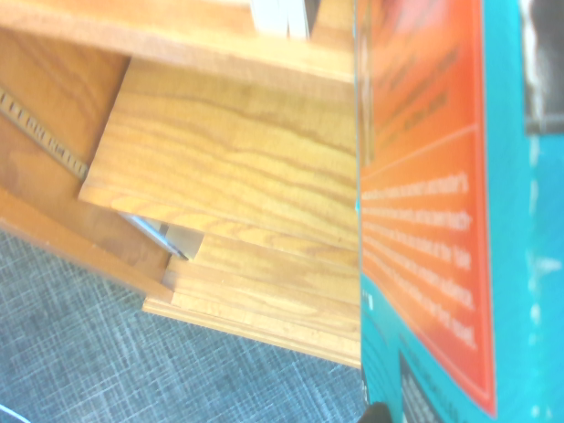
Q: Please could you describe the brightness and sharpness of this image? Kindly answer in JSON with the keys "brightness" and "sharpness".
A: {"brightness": "bright, with some washed-out areas", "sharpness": "blurry, especially the printed text"}
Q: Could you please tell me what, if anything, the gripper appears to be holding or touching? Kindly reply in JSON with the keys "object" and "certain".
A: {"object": "possibly the teal and orange printed item close to the camera", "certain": false}
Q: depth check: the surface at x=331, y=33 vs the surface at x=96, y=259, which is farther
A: the surface at x=96, y=259
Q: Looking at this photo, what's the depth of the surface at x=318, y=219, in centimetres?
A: 48.8 cm
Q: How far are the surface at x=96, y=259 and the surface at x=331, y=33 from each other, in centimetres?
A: 41.9 cm
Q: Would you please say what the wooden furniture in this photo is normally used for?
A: Storing or displaying items
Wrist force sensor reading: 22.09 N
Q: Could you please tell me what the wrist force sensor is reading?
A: 22.09 N
